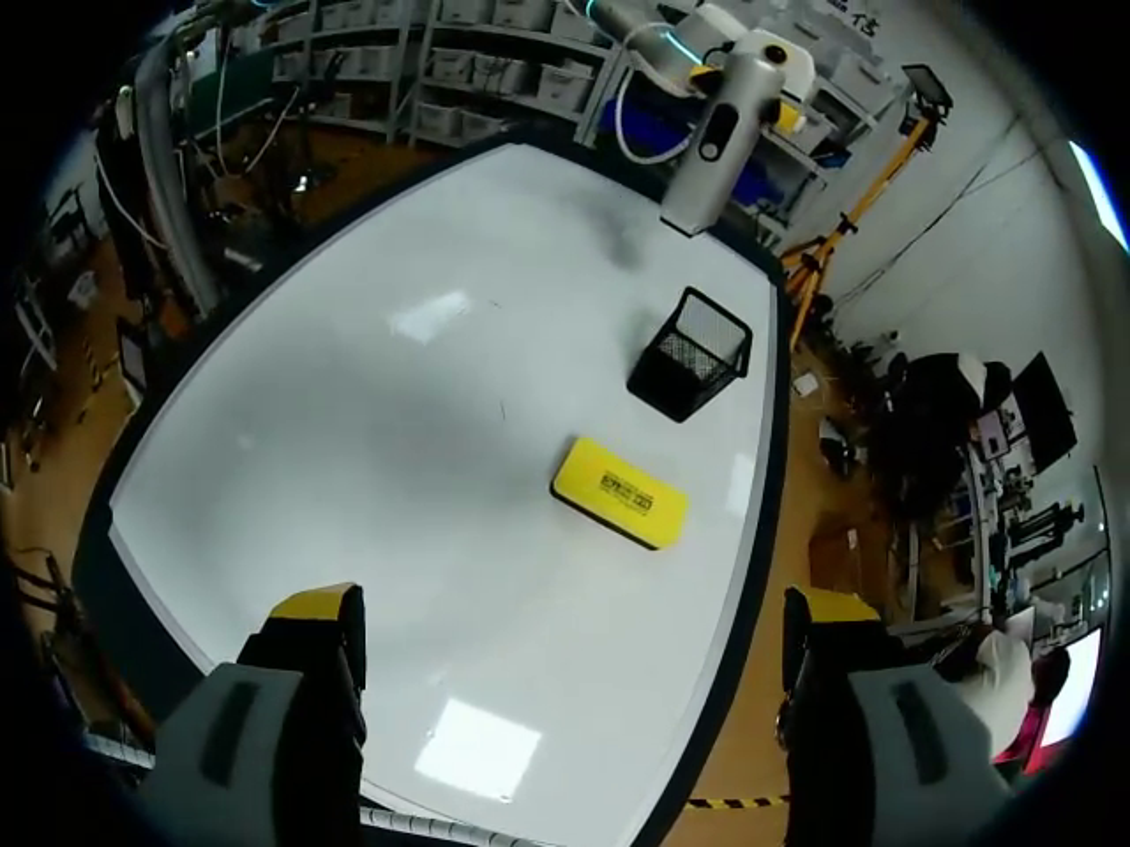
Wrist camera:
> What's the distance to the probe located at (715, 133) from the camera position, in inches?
8.2 inches
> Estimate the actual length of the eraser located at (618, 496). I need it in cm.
11.2 centimetres
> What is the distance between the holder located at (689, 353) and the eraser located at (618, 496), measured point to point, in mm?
134 millimetres
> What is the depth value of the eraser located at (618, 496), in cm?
28.5 centimetres
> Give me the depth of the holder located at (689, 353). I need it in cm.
30.2 centimetres
